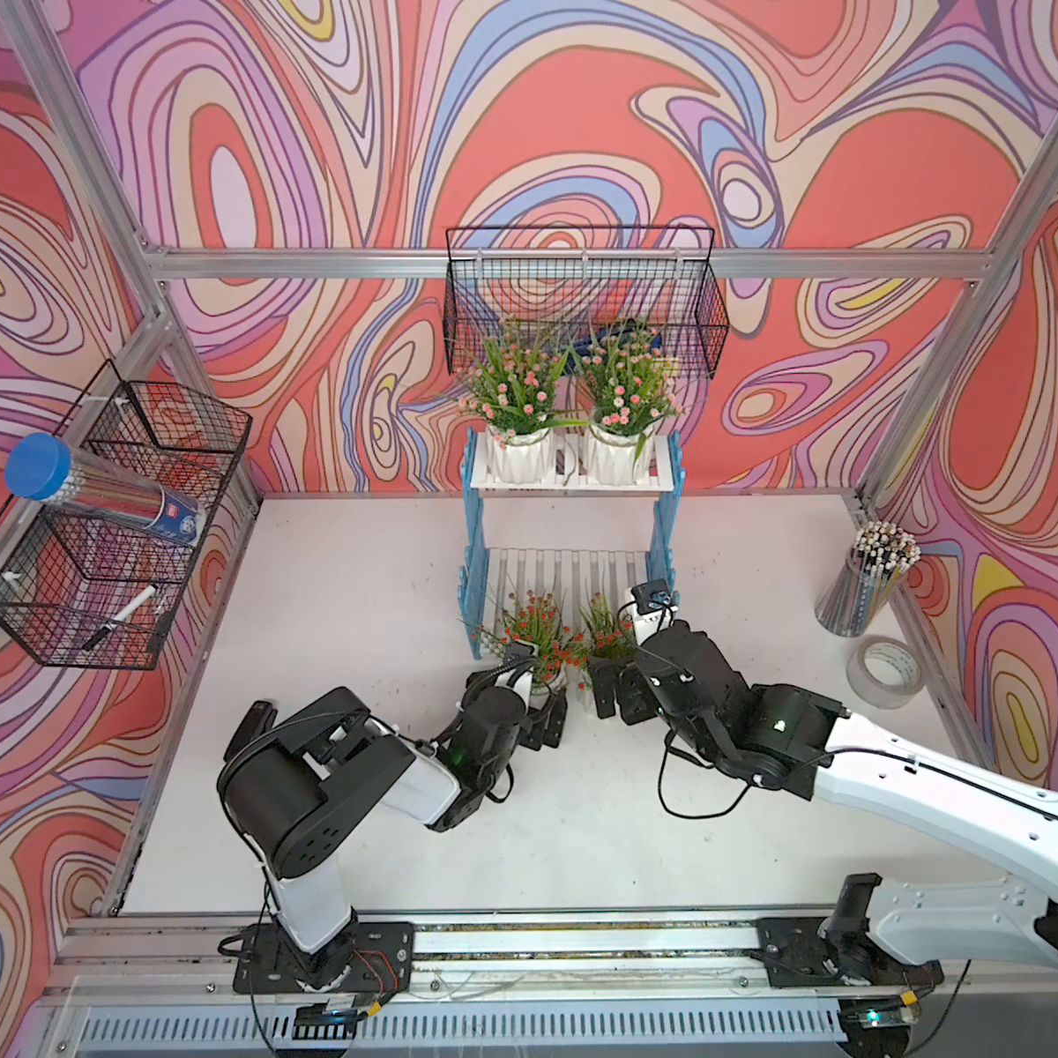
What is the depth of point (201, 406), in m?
0.856
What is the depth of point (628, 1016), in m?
0.715
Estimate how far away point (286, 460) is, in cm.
119.9
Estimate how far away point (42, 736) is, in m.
0.738
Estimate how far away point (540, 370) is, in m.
0.774
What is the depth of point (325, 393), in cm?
109.2
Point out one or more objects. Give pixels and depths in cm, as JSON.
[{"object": "blue capped clear tube", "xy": [64, 474], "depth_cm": 63.9}, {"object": "pencil holder with pencils", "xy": [881, 555], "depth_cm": 90.2}, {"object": "white pen in basket", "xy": [105, 630], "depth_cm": 72.5}]
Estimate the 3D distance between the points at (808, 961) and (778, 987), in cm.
4.8
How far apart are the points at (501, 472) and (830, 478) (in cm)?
74.9
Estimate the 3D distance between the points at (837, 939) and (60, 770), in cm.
89.3
